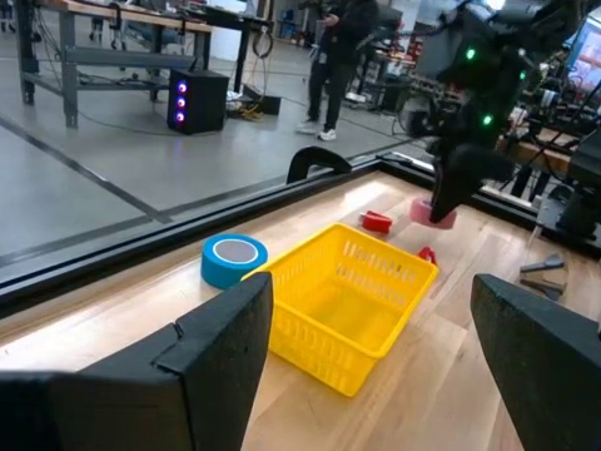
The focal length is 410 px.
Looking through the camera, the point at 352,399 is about 27.2 centimeters away.
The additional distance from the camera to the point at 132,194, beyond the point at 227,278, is 194.0 centimeters.
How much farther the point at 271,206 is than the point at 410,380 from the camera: 24.5 centimeters.
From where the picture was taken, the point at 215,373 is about 7.0 centimeters away.
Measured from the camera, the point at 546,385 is 7.1 centimeters away.
